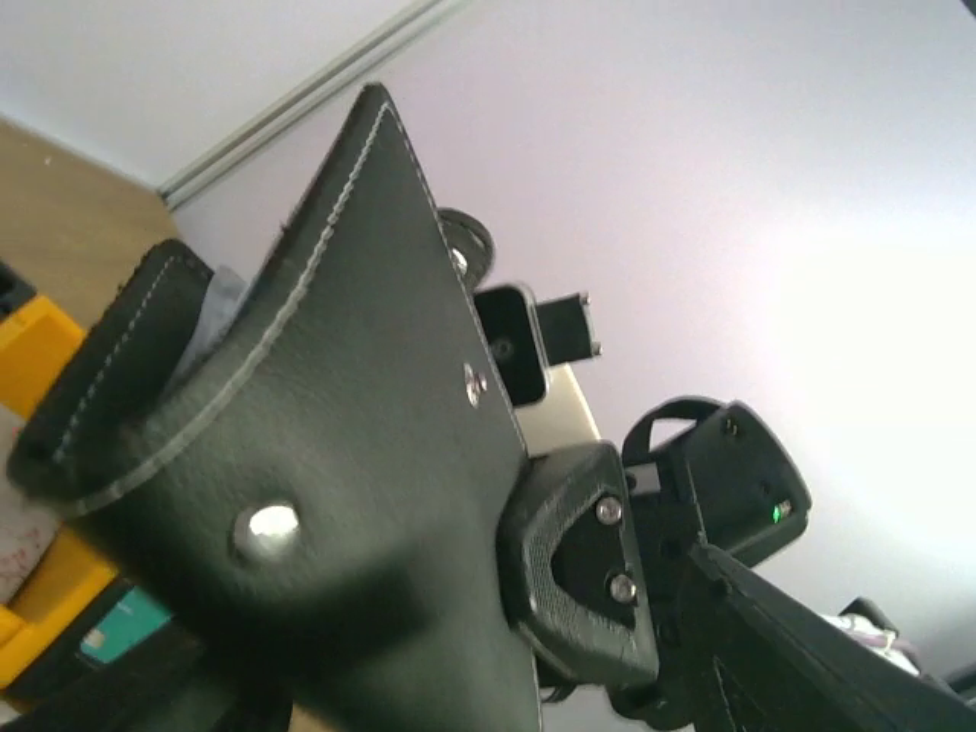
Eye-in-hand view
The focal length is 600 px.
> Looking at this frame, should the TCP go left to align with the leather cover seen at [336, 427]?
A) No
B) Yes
B
